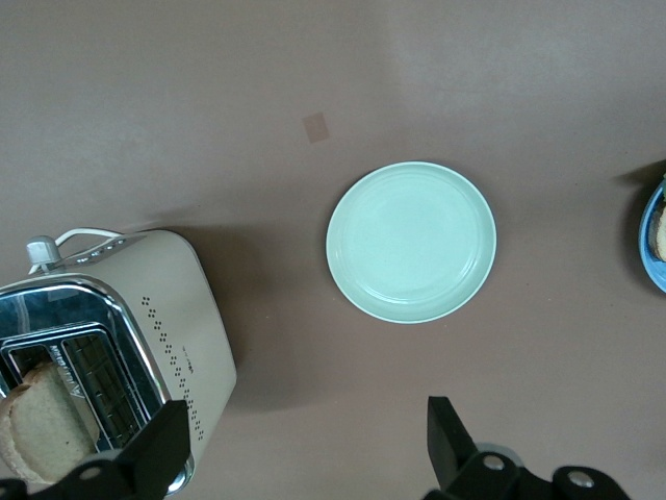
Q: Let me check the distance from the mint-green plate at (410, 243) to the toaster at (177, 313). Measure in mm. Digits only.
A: 277
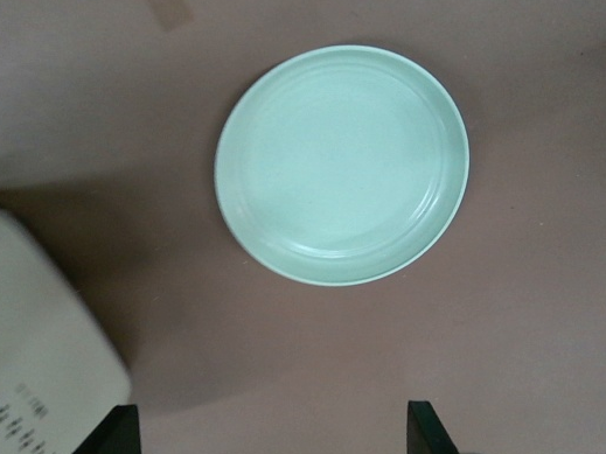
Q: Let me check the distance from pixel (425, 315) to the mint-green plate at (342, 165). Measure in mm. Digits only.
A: 191
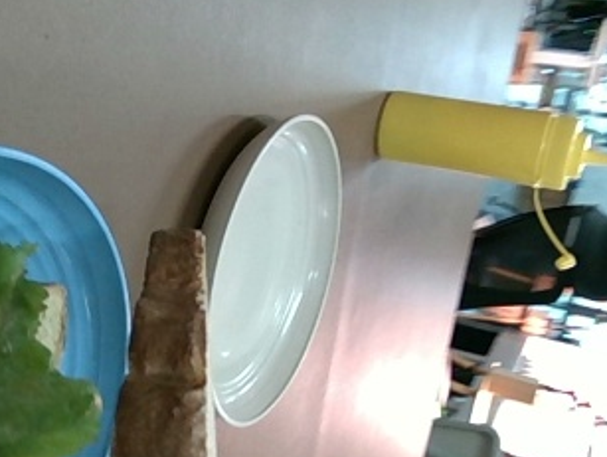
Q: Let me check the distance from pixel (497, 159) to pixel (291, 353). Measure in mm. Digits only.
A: 267
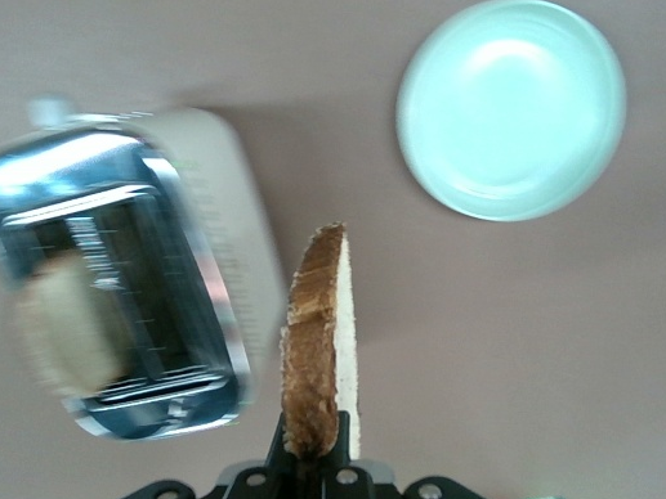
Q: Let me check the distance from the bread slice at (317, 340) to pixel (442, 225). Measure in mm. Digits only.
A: 400
